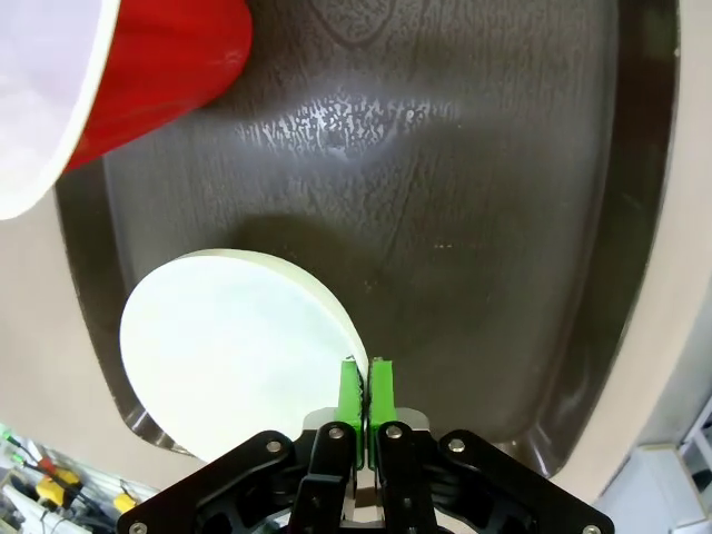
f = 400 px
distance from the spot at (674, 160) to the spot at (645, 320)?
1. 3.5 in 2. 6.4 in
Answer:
1.
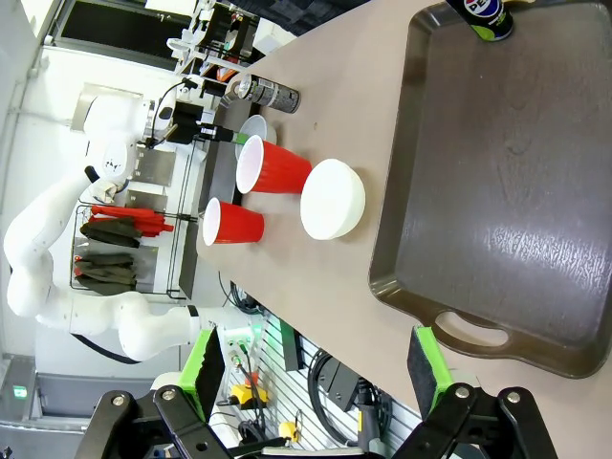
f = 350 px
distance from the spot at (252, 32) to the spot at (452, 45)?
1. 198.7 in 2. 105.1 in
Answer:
2.
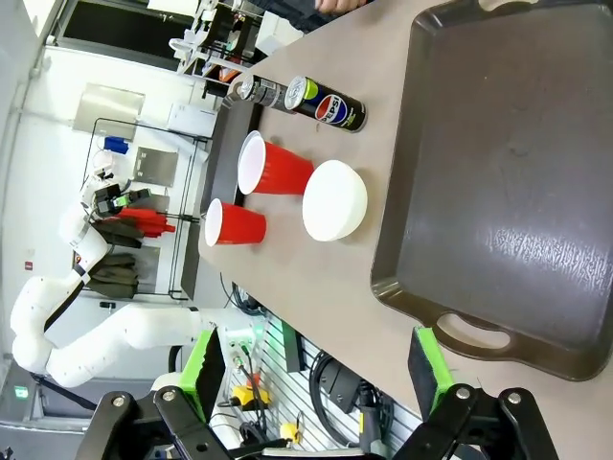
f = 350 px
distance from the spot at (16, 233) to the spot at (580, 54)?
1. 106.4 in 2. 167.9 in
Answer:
2.
